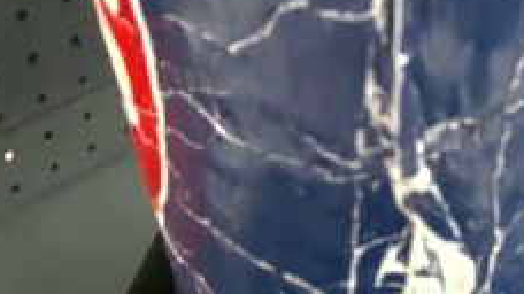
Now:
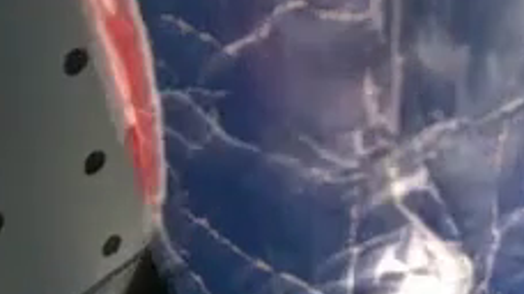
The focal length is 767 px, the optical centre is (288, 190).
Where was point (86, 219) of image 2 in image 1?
hidden
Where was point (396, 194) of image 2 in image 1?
moved
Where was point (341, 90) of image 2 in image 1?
moved
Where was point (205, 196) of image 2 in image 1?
on the gripper
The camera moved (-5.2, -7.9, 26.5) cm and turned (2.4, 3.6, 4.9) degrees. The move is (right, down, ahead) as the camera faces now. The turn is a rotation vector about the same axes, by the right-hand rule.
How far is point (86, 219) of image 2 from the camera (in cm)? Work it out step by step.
Same point in image 1: hidden, so can't triangulate
Depth by eye ~ 16.6 cm
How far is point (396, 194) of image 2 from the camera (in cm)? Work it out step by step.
Same point in image 1: it moved, so can't triangulate
Depth by eye ~ 4.8 cm
